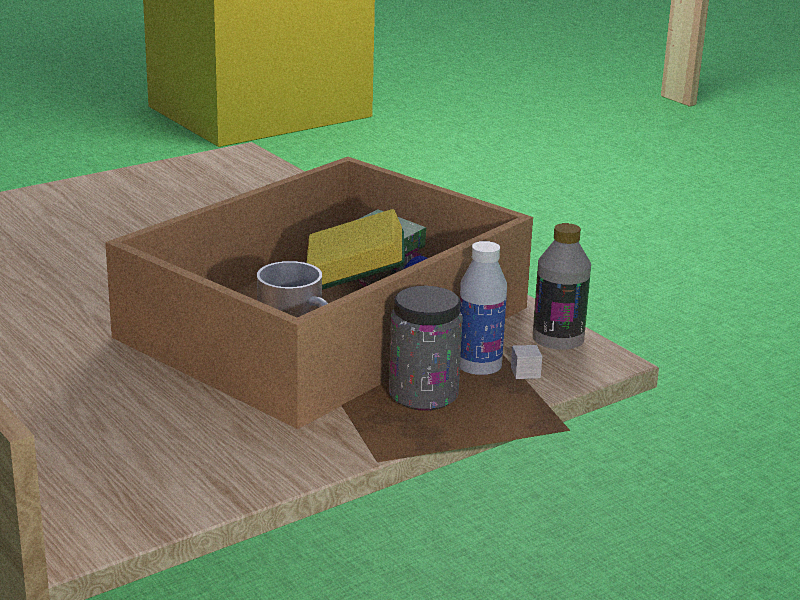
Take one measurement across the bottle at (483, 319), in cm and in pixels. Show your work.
Physical span ≈ 15.1 cm
Edges: (483, 241), (483, 374)
Span in the image = 374 - 241 = 133 px
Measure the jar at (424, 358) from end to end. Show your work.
Physical span ≈ 13.1 cm
Edges: (422, 410), (428, 286)
Span in the image = √((428 - 422)² + (410 - 286)²) = 124 px
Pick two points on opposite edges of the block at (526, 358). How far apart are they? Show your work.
Physical span ≈ 3.7 cm
Edges: (526, 345), (526, 378)
Span in the image = 378 - 345 = 33 px
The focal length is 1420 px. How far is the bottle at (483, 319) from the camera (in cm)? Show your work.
Depth = focal length · physical span / span in the image = 1420 · 15.1 / 133 = 161.2 cm
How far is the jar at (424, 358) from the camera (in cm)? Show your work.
Depth = focal length · physical span / span in the image = 1420 · 13.1 / 124 = 150.0 cm
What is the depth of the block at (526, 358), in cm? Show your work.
Depth = focal length · physical span / span in the image = 1420 · 3.7 / 33 = 159.2 cm
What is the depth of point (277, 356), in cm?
144.7
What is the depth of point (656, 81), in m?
4.847
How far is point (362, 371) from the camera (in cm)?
151.8
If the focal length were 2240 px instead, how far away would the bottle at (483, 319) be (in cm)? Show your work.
Depth = focal length · physical span / span in the image = 2240 · 15.1 / 133 = 254.3 cm
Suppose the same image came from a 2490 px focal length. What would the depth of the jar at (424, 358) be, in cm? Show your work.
Depth = focal length · physical span / span in the image = 2490 · 13.1 / 124 = 263.1 cm
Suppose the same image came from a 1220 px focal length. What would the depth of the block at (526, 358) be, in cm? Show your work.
Depth = focal length · physical span / span in the image = 1220 · 3.7 / 33 = 136.8 cm
